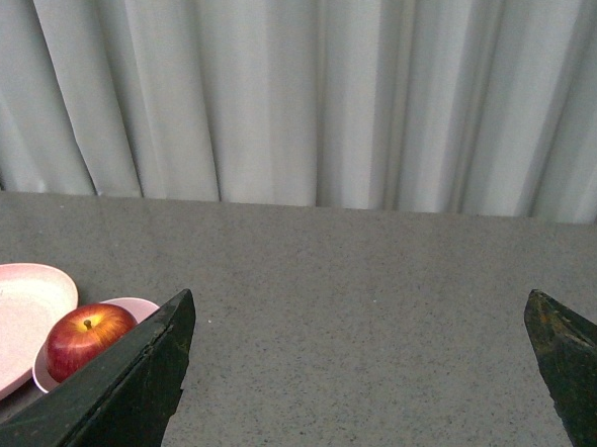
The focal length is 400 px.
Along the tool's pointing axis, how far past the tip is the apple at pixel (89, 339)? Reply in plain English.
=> Approx. 17.3 cm.
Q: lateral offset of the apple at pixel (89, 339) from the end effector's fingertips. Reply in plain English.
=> Should be 21.3 cm to the left.
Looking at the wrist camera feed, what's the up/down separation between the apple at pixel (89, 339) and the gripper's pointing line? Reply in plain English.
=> It's 20.9 cm down.
